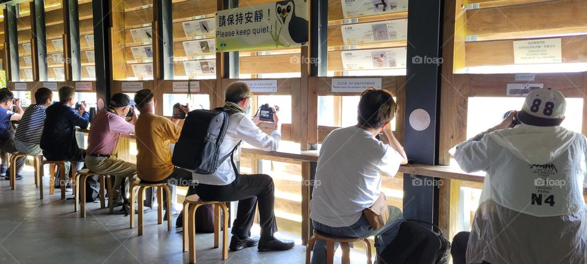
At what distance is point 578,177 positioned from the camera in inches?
69.4

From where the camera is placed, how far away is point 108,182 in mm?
4129

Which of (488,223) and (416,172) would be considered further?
(416,172)

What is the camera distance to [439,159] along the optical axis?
273 centimetres

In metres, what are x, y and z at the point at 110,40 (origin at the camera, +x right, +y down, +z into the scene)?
(-2.02, -1.02, 4.82)

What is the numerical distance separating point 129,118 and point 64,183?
1112mm

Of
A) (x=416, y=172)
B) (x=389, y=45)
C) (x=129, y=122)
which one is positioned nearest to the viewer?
(x=416, y=172)

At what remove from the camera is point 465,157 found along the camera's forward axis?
6.49ft

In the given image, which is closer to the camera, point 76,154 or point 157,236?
point 157,236

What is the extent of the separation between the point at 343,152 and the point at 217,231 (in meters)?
1.42

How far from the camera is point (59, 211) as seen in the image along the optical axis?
4.18 m

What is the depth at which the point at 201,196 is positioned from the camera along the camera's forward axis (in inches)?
113

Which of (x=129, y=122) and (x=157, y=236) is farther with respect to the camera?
(x=129, y=122)

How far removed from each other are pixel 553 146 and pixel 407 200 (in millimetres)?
1186

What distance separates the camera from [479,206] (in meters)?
1.99

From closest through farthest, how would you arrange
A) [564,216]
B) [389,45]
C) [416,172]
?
[564,216] < [416,172] < [389,45]

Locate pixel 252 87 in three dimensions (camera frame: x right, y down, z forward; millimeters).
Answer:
(-341, -366, 3607)

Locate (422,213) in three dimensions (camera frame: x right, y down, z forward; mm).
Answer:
(818, 517, 2764)

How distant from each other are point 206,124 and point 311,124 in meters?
0.90

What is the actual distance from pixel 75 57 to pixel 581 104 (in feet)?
17.4

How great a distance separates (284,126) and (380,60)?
36.4 inches

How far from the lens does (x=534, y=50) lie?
244cm

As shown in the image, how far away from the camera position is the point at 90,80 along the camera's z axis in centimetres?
539
